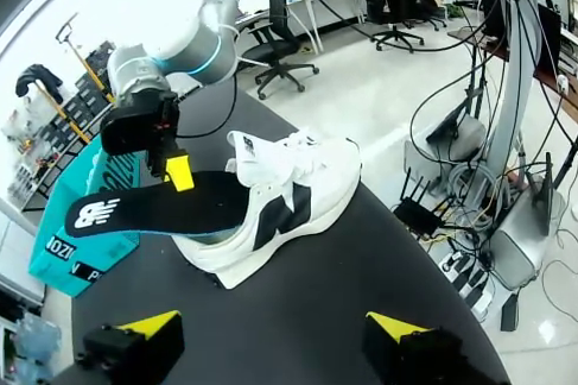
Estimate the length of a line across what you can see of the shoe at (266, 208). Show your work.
Real size ~ 24.0 cm
Edge pixels: (225, 286), (307, 134)
Size in the image = sqrt((307 - 225)**2 + (286 - 134)**2) = 173 px
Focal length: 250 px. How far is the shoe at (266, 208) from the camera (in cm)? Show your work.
Depth = focal length * real size / size in the image = 250 * 24.0 / 173 = 34.7 cm
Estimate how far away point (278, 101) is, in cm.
204.7
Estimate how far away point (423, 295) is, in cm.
25.0
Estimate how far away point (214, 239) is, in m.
0.311
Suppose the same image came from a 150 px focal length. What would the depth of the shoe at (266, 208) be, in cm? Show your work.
Depth = focal length * real size / size in the image = 150 * 24.0 / 173 = 20.8 cm
